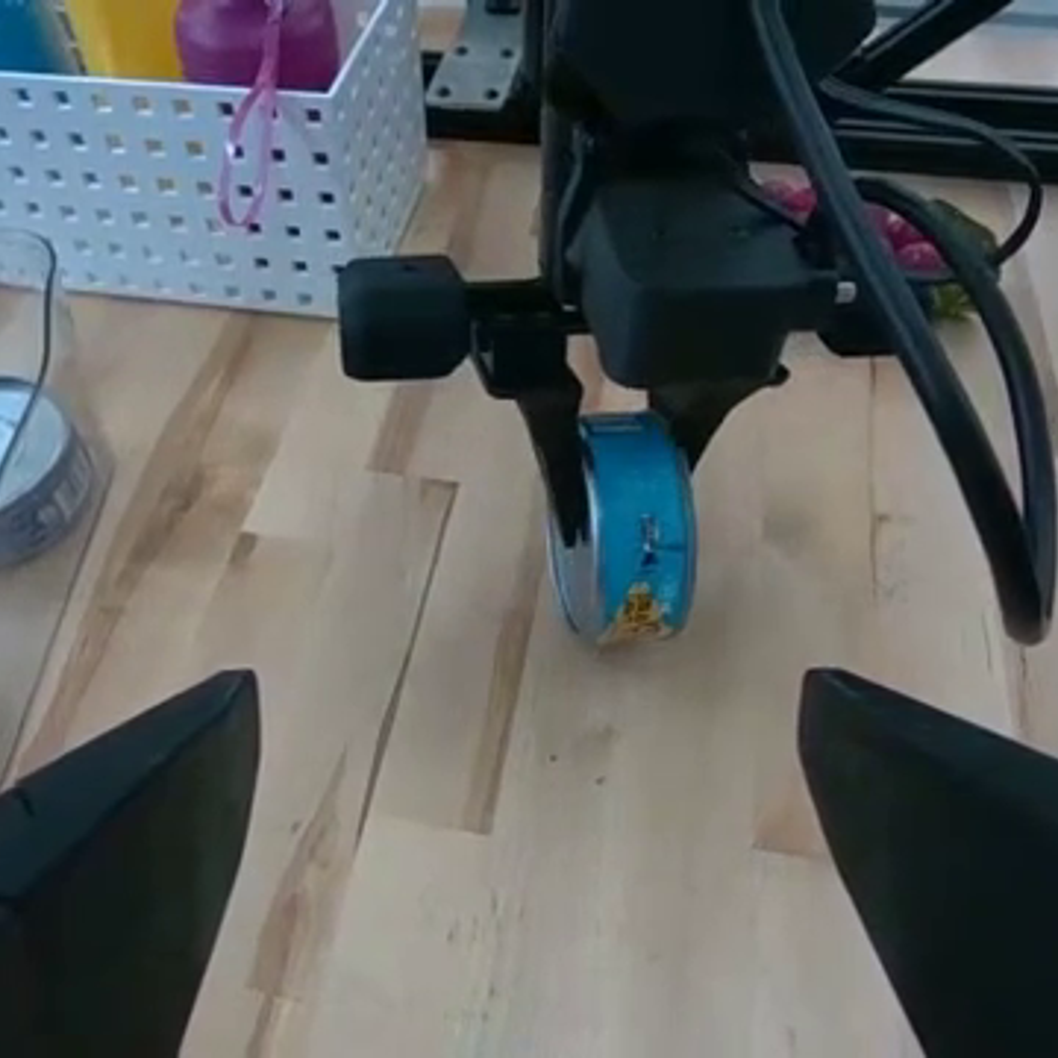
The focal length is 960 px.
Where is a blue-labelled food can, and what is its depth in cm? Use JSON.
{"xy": [633, 545], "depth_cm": 31.0}
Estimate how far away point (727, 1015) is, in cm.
28.8
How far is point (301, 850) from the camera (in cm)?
32.6
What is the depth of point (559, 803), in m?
0.33
